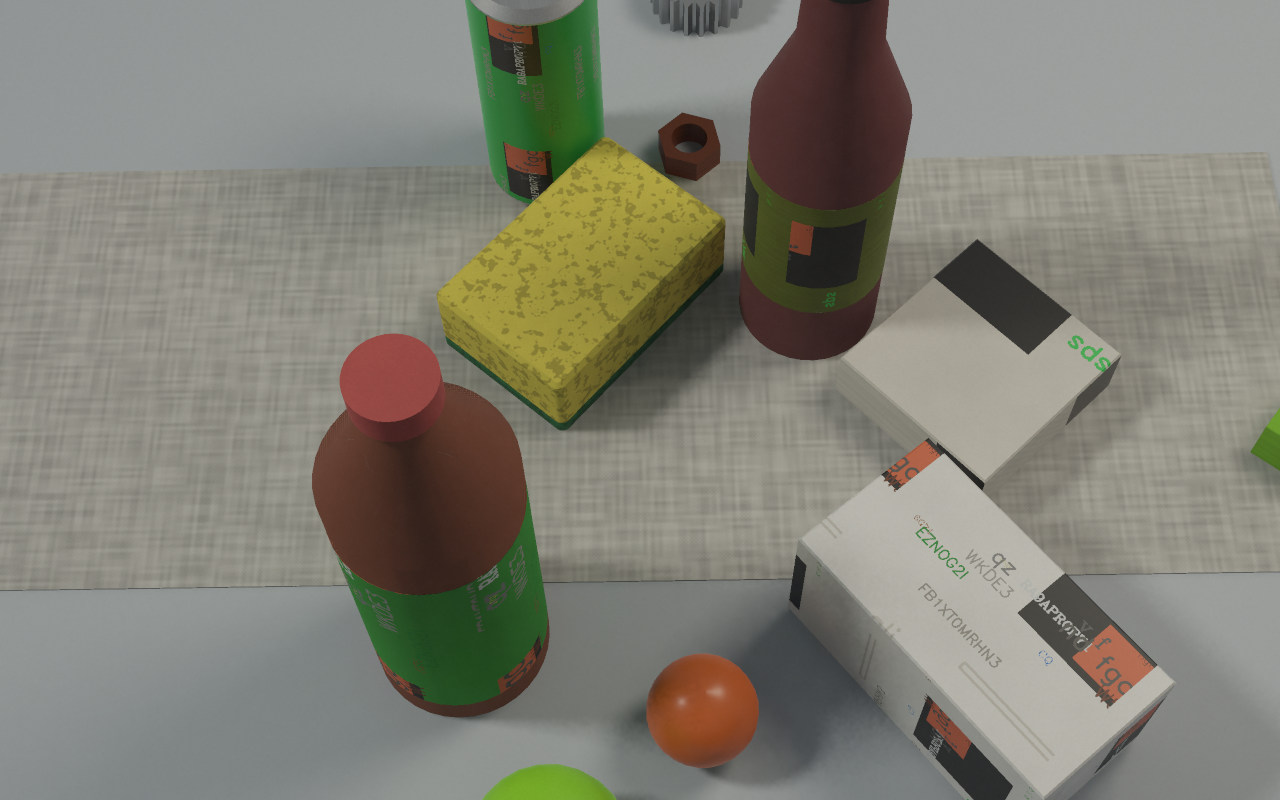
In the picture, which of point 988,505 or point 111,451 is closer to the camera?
point 988,505

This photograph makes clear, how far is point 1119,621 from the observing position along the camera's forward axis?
2.378 feet

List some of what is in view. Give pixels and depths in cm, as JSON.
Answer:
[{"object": "bottle", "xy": [433, 530], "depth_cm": 57.0}, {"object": "box", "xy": [972, 635], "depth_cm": 64.9}]

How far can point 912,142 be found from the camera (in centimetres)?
83.7

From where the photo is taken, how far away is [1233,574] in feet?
2.406

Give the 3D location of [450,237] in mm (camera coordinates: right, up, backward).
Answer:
(-85, 73, -815)

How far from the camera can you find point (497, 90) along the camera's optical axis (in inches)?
29.55

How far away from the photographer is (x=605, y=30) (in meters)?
0.871

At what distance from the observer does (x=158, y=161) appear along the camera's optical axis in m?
0.838

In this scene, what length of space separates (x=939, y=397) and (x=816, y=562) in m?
0.112

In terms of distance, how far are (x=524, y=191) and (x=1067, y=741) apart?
0.342 meters

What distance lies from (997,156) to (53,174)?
43.5 centimetres

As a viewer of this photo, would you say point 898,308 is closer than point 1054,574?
No

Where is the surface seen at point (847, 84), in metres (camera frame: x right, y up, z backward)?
(0.073, 0.111, -0.635)

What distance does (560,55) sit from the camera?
2.385 ft

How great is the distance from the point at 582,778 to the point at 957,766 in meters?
0.141

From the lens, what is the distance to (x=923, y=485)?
677 millimetres
